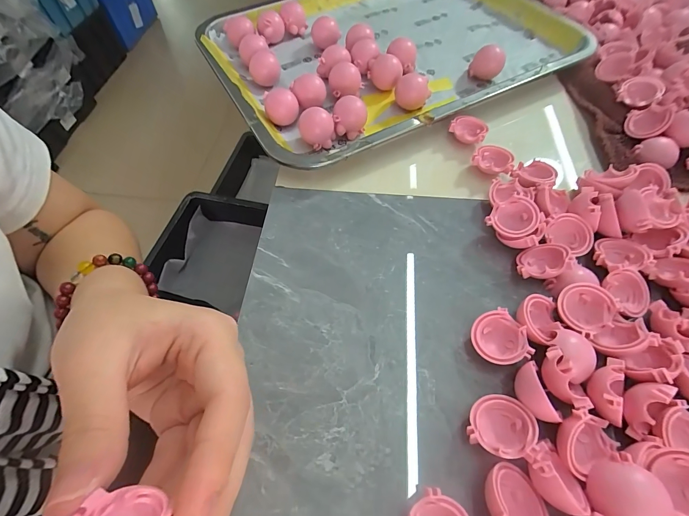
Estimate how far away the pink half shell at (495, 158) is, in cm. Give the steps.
Edges: (471, 159), (514, 159)
Real size ≈ 3.5 cm
Size in the image = 514 - 471 = 43 px
Focal length ≈ 330 px
Distance from the camera = focal length × real size / size in the image = 330 × 3.5 / 43 = 26.9 cm
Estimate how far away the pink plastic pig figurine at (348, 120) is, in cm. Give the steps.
Edges: (350, 95), (350, 140)
Real size ≈ 3.9 cm
Size in the image = 140 - 95 = 45 px
Distance from the camera = focal length × real size / size in the image = 330 × 3.9 / 45 = 28.6 cm
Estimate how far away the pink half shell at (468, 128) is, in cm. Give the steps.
Edges: (448, 130), (488, 130)
Real size ≈ 3.4 cm
Size in the image = 488 - 448 = 40 px
Distance from the camera = focal length × real size / size in the image = 330 × 3.4 / 40 = 28.1 cm
